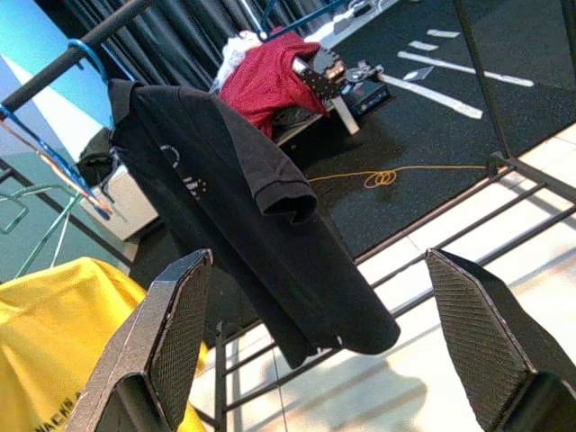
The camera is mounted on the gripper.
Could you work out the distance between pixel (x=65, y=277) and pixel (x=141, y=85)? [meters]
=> 0.271
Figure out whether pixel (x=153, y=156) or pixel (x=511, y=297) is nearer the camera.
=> pixel (x=511, y=297)
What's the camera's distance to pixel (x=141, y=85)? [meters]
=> 0.478
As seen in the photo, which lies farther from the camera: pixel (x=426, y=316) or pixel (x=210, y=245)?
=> pixel (x=426, y=316)
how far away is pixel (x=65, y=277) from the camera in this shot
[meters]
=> 0.483
